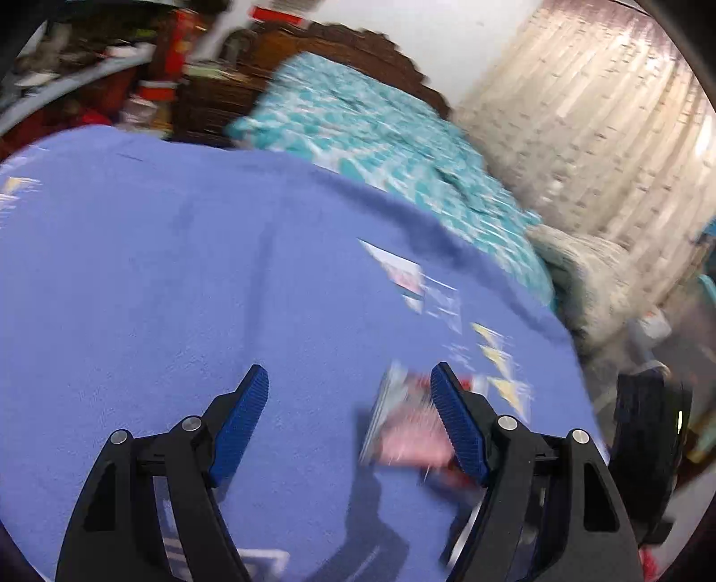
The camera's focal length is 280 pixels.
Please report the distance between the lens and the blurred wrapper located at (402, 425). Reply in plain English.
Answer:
About 16 cm from the camera.
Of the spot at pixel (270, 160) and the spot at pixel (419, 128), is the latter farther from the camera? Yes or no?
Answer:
yes
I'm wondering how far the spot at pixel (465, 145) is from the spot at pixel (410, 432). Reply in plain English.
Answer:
About 197 cm apart.
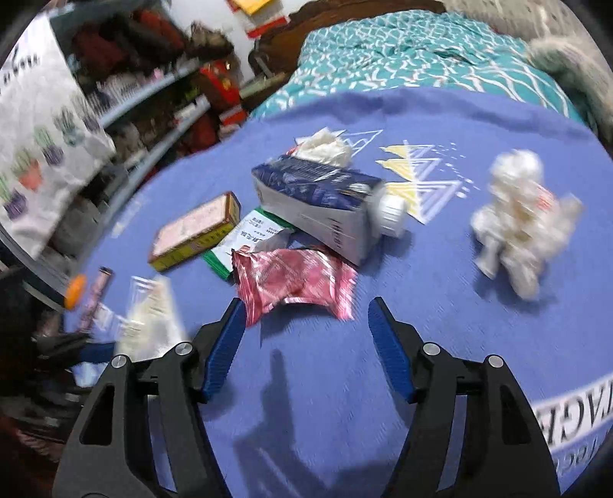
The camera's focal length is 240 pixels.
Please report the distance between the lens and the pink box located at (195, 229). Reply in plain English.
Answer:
About 23 cm from the camera.
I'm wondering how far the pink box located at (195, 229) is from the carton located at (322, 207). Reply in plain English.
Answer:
About 15 cm apart.
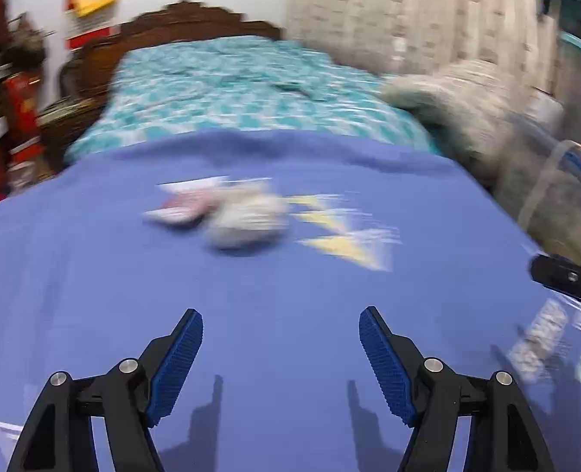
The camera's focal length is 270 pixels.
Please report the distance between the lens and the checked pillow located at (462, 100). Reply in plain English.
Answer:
About 50 cm from the camera.
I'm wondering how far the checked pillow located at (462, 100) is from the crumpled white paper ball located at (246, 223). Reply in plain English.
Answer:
About 65 cm apart.
